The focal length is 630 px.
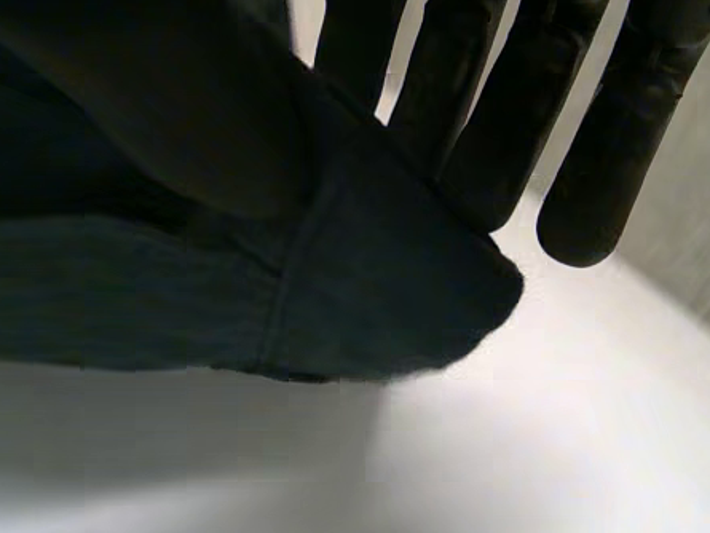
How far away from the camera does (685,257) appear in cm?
57.4

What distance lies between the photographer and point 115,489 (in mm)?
225

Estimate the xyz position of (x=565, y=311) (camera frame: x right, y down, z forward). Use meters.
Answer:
(0.167, 0.036, 0.493)

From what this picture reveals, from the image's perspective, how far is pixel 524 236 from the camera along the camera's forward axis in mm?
571

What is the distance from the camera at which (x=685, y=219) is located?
573 mm

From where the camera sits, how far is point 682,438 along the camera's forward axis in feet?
1.344

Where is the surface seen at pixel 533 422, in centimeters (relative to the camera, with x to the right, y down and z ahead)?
(10.5, 9.1, 36.6)

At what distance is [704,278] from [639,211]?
0.089 meters

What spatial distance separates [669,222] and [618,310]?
125 mm

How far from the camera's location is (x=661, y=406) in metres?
0.431

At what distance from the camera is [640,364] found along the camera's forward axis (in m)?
0.468

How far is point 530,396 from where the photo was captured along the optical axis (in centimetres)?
38.7

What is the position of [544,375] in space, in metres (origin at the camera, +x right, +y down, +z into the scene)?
(0.126, 0.072, 0.412)

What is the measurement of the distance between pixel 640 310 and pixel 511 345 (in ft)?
0.589

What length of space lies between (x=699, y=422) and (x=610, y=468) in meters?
0.114

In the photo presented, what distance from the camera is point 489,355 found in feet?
1.325
